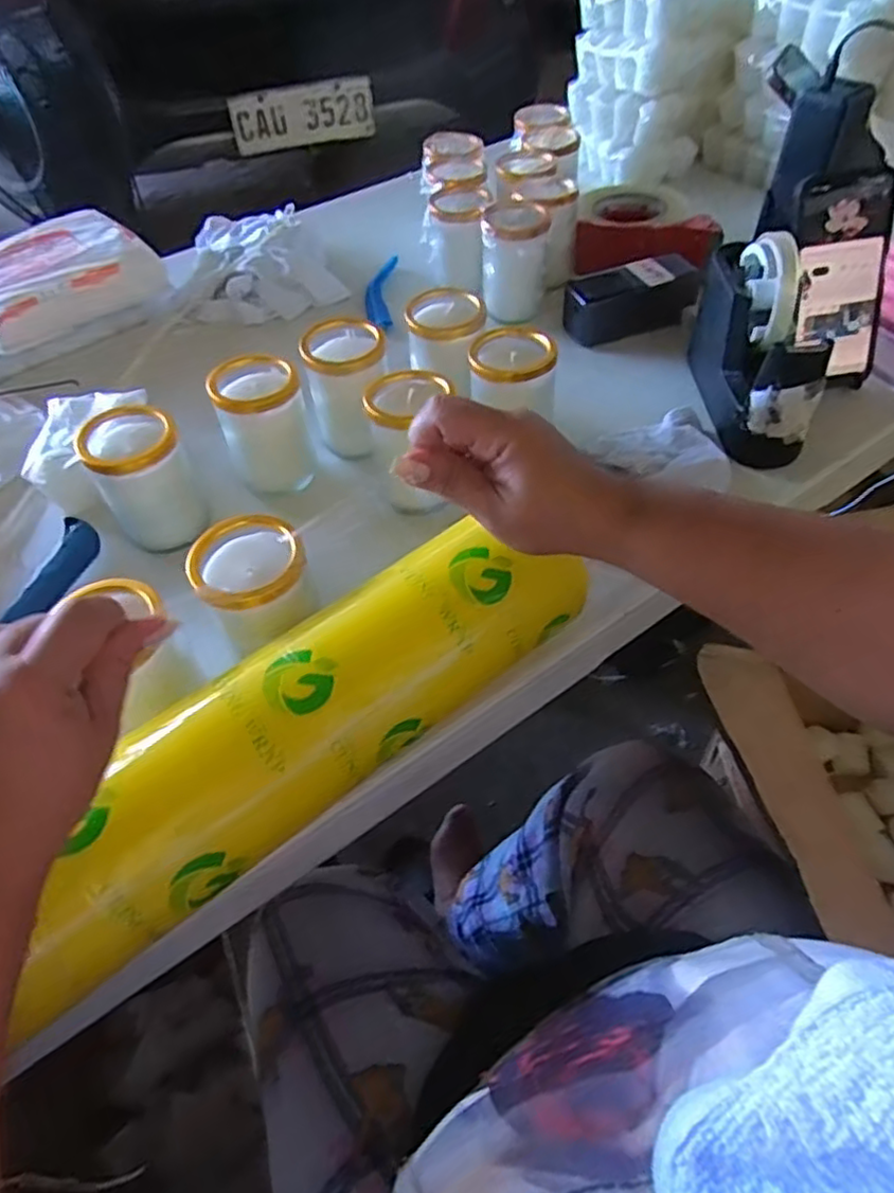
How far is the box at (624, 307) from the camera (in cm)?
69.0
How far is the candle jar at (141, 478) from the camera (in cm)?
51.3
